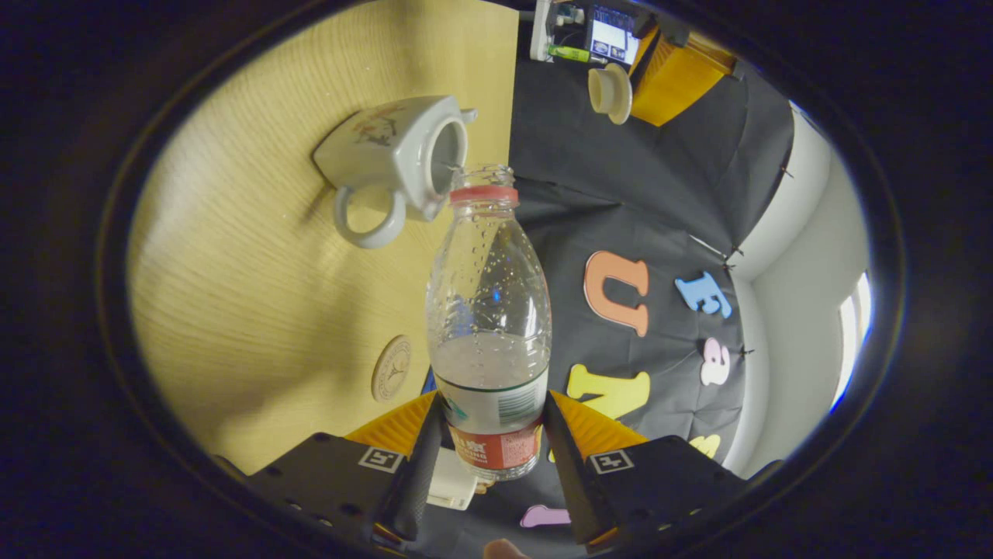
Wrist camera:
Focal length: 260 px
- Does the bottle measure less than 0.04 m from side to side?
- no
